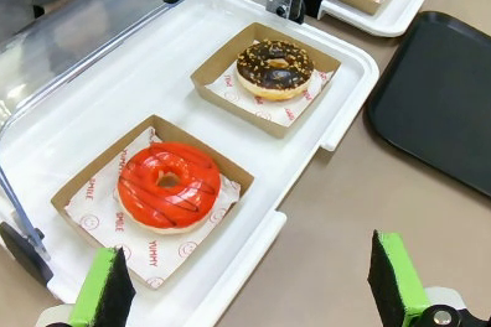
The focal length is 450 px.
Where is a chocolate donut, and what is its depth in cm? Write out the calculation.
Location: (275, 68)
Edge pixels: (237, 69), (313, 69)
Size in the image = 313 - 237 = 76 px
Actual size ≈ 9.3 cm
Distance = focal length * actual size / size in the image = 450 * 9.3 / 76 = 55.1 cm
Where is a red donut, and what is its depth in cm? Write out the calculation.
Location: (170, 182)
Edge pixels: (125, 164), (211, 208)
Size in the image = sqrt((211 - 125)^2 + (208 - 164)^2) = 97 px
Actual size ≈ 9.0 cm
Distance = focal length * actual size / size in the image = 450 * 9.0 / 97 = 41.8 cm
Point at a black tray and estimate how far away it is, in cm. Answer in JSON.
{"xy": [460, 102], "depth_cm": 56.4}
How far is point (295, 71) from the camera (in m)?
0.53
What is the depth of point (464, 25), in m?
0.68
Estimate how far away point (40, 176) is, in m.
0.43
